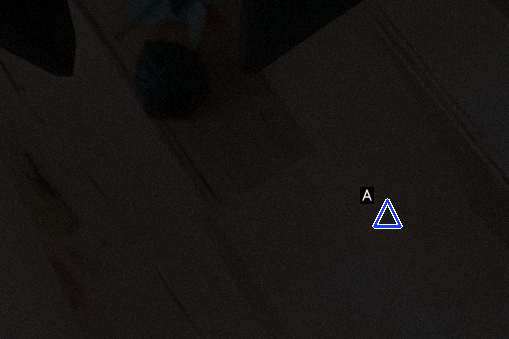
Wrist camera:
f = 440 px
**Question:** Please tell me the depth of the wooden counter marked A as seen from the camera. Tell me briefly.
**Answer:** 5.2 inches or so.

